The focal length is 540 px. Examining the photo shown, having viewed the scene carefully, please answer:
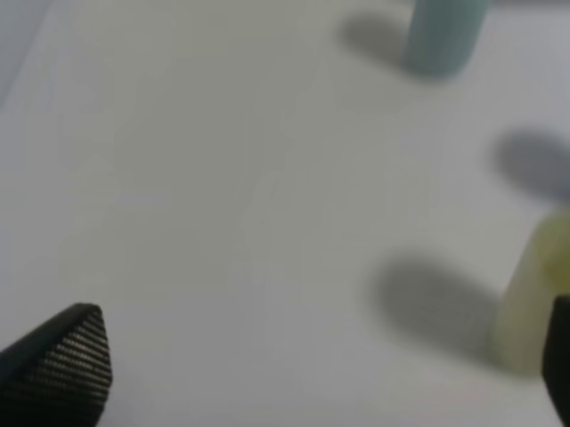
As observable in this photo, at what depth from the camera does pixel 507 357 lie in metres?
0.34

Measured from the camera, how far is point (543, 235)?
1.007 ft
